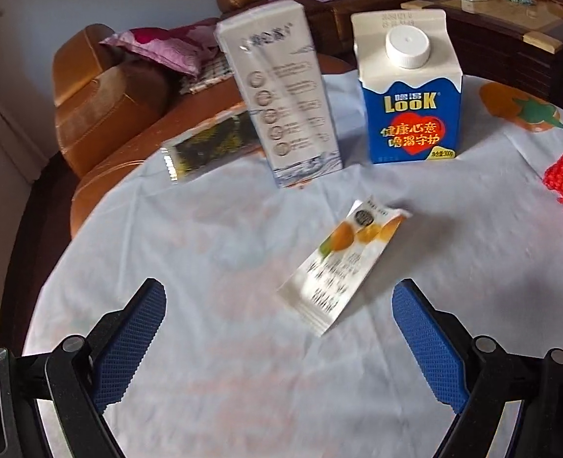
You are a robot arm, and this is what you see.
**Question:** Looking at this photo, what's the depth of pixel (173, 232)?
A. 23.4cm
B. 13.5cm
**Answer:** A. 23.4cm

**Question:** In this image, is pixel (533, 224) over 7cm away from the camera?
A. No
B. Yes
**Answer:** B. Yes

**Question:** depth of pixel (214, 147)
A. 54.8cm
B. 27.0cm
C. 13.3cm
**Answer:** B. 27.0cm

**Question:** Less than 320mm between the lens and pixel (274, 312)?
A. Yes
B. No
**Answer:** A. Yes

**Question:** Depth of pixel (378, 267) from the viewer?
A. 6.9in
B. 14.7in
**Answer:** A. 6.9in

